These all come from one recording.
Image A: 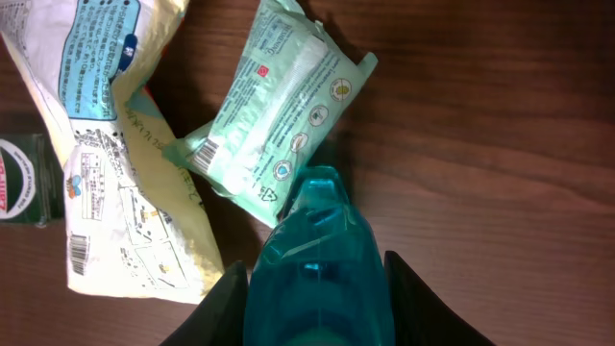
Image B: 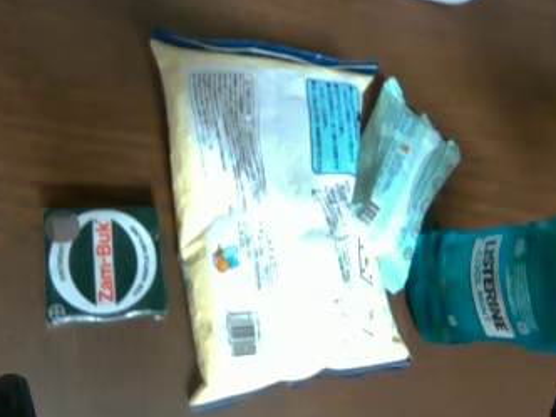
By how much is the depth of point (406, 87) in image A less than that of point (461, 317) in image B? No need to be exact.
14 centimeters
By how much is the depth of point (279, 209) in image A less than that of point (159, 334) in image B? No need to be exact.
13 centimeters
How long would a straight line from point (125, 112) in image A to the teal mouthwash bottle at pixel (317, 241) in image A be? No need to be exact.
About 14 centimeters
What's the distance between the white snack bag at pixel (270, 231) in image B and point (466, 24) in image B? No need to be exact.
About 26 centimeters
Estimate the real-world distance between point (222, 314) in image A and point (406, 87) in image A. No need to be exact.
About 17 centimeters
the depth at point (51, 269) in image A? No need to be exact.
About 24 centimeters
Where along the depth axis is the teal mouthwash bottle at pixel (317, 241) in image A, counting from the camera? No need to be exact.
About 8 centimeters
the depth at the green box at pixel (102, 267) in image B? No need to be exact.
About 29 centimeters
